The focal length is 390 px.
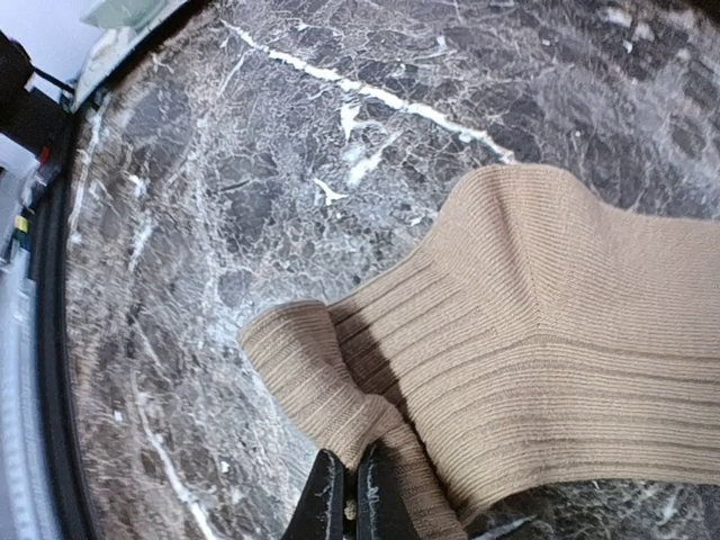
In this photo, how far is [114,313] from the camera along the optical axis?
17.4cm

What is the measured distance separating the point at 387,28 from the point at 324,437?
0.584 feet

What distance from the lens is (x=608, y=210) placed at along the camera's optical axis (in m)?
0.090

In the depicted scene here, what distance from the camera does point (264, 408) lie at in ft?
0.395

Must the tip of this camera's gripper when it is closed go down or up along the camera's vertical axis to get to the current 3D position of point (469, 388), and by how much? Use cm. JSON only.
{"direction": "up", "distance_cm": 2.2}

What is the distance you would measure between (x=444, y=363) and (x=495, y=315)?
0.018 meters

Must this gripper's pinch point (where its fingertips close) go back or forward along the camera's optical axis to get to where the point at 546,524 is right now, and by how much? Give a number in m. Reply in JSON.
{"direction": "back", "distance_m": 0.018}

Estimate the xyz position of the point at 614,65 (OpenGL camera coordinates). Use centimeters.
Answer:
(10.1, 7.8, -10.9)

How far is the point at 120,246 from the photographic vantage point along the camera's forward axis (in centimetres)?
19.1

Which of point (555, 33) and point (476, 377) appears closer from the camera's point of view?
point (476, 377)

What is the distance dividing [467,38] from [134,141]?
223 mm

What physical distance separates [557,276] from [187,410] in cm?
13.5

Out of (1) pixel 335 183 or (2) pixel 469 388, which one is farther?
(1) pixel 335 183

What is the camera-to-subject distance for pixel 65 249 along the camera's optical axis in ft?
0.747

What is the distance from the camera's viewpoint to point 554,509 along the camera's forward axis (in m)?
0.076

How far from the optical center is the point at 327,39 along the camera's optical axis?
0.586ft

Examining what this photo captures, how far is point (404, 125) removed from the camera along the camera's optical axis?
0.137m

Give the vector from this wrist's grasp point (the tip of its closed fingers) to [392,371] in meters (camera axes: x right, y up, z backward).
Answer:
(0.011, 0.024, -0.009)

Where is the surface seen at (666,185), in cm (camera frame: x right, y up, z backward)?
(9.8, 2.7, -8.9)

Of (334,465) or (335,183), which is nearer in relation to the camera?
(334,465)

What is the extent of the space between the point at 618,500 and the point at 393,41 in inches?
7.64

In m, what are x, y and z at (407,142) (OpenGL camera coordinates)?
(0.021, 0.047, -0.134)

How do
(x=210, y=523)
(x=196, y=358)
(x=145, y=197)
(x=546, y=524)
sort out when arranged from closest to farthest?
(x=546, y=524) < (x=210, y=523) < (x=196, y=358) < (x=145, y=197)

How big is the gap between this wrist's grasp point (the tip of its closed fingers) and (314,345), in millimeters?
34

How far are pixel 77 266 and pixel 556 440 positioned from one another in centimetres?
26.9

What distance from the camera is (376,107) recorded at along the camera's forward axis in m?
0.146

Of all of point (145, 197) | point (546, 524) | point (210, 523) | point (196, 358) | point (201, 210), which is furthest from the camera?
point (145, 197)
